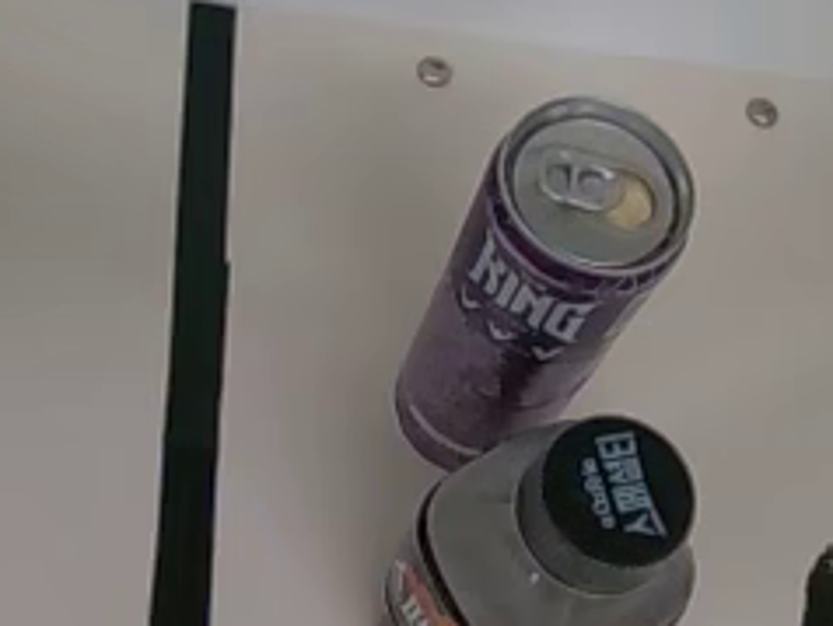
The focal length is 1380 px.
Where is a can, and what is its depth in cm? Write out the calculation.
Location: (579, 222)
Endpoints: (459, 235), (613, 338)
Apparent span = √((613 - 459)² + (338 - 235)²) = 185 px
True span ≈ 5.2 cm
Distance from the camera = focal length · true span / apparent span = 1380 · 5.2 / 185 = 38.8 cm
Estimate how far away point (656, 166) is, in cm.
37.2
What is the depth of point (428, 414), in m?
0.473
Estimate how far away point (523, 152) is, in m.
0.366
